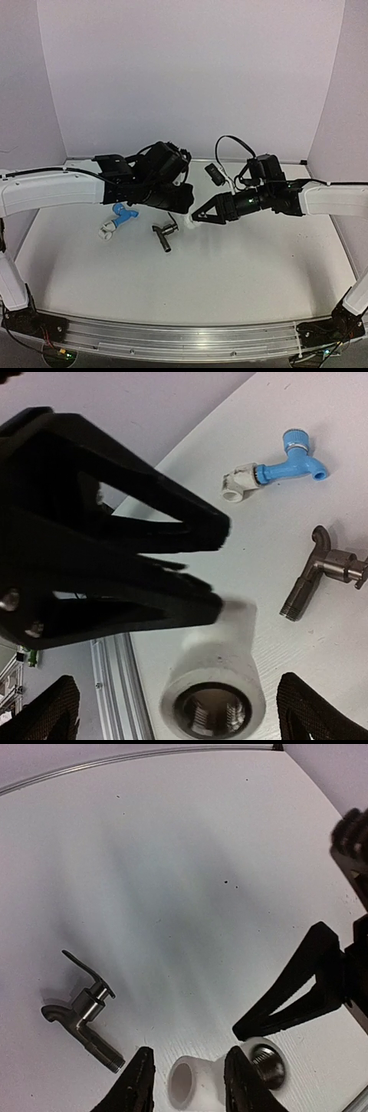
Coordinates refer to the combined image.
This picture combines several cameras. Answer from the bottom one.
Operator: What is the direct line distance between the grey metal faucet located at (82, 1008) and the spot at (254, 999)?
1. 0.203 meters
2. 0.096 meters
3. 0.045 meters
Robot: 1
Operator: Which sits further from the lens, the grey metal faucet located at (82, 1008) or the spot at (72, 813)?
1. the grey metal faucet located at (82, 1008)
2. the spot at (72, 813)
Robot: 2
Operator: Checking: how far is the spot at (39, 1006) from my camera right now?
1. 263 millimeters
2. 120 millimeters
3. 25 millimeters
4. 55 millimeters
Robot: 1
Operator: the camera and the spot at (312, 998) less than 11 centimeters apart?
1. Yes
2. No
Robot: 2
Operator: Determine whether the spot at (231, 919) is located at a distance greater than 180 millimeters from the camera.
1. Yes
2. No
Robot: 1
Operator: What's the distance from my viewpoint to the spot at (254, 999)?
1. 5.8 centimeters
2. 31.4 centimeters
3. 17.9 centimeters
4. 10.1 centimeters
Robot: 2
